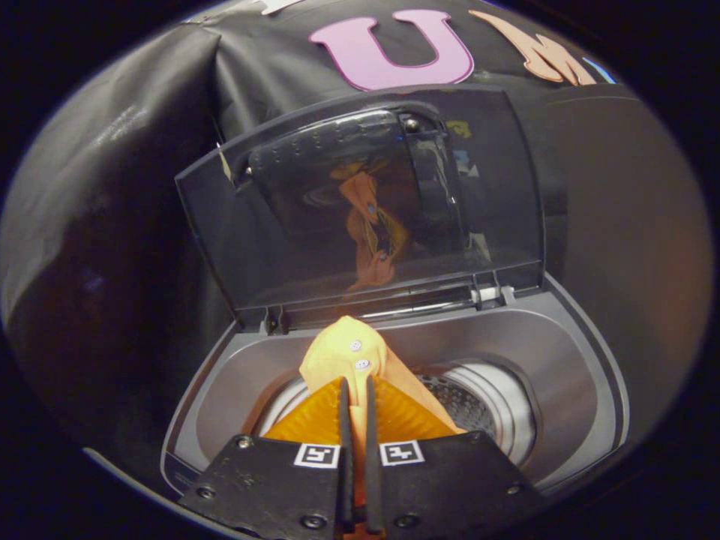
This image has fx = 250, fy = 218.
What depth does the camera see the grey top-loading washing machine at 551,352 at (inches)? 5.6
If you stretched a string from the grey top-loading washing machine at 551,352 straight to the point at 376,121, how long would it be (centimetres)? 24.8
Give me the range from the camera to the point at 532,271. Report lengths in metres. 0.191
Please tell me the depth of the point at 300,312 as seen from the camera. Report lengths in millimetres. 253
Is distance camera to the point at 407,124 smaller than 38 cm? yes
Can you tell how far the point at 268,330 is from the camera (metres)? 0.249
